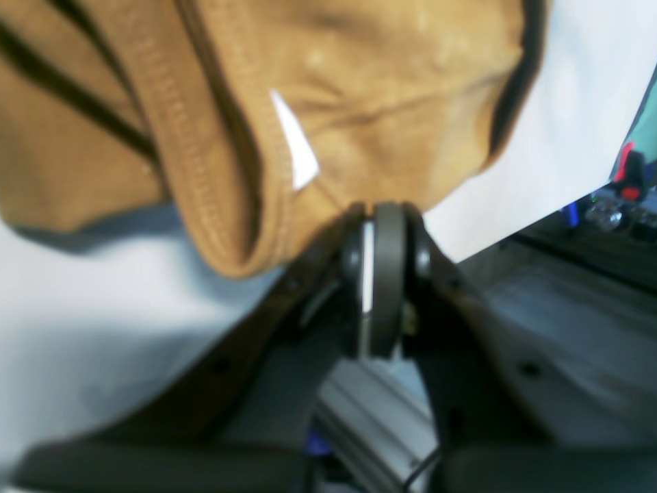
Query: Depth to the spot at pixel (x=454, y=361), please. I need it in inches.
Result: 3.0 in
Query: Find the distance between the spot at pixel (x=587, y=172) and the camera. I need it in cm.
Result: 38.0 cm
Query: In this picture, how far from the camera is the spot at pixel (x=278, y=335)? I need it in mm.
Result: 75 mm
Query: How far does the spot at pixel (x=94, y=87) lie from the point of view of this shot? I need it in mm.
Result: 103 mm
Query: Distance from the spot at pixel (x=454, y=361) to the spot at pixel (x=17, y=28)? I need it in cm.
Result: 12.4 cm
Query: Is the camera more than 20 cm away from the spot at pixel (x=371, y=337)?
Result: no
